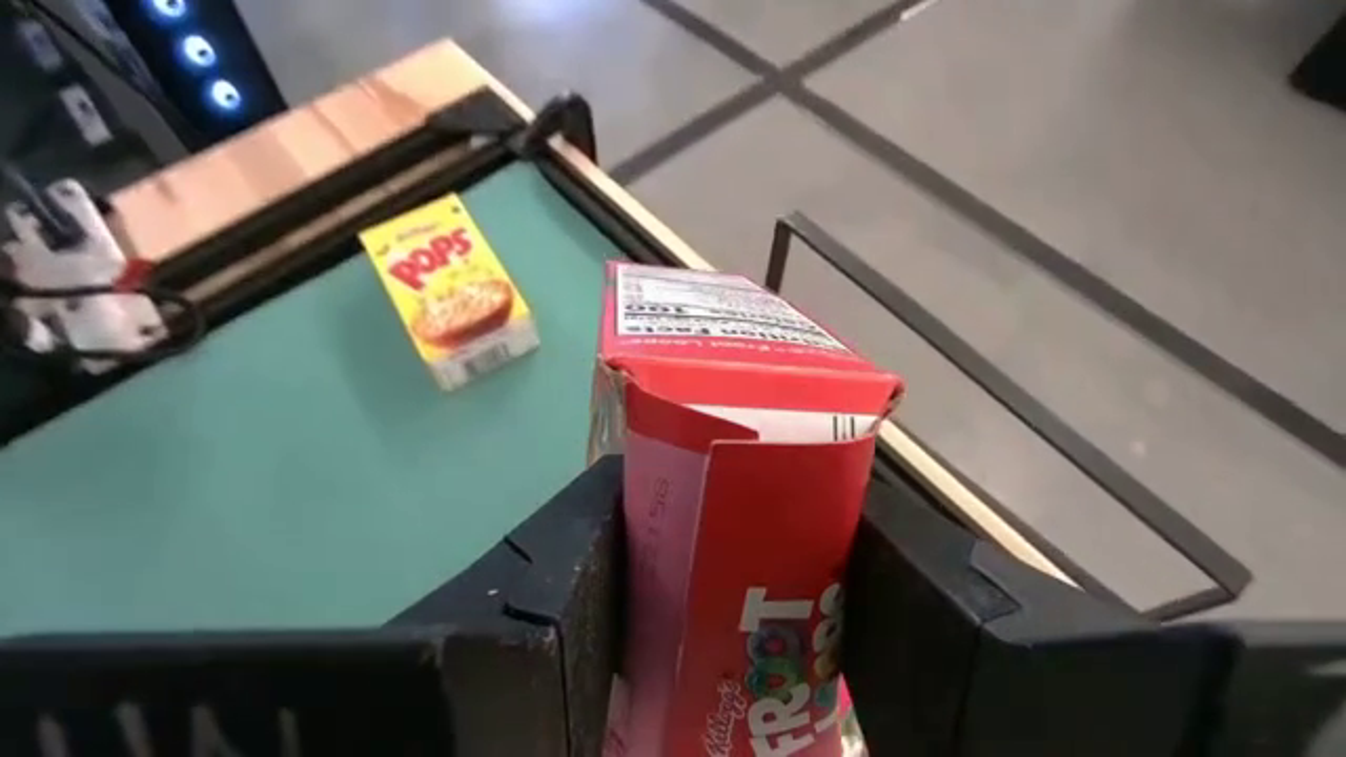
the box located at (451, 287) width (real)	70 mm
